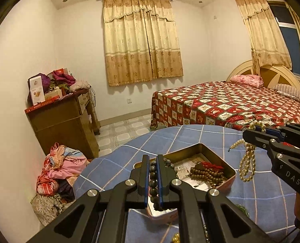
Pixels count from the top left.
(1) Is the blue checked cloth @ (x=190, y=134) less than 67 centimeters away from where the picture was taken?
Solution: Yep
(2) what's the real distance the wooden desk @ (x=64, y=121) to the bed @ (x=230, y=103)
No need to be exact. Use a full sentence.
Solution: Measured in 3D, the distance from the wooden desk @ (x=64, y=121) to the bed @ (x=230, y=103) is 138 centimeters.
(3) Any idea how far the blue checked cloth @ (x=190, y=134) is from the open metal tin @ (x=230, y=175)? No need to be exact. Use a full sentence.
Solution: As the crow flies, the blue checked cloth @ (x=190, y=134) to the open metal tin @ (x=230, y=175) is 25 centimeters.
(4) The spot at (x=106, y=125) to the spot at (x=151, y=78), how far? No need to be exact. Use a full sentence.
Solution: The distance from the spot at (x=106, y=125) to the spot at (x=151, y=78) is 125 centimeters.
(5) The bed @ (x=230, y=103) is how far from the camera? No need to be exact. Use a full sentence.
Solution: The bed @ (x=230, y=103) lies at roughly 73 centimeters from the camera.
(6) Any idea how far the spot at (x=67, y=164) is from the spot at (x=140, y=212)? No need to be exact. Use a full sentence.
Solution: The spot at (x=140, y=212) lies at a distance from the spot at (x=67, y=164) of about 97 centimeters.
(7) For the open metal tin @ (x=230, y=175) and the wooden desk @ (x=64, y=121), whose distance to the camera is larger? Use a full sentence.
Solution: Comparing the open metal tin @ (x=230, y=175) with the wooden desk @ (x=64, y=121), the object at greater depth is the wooden desk.
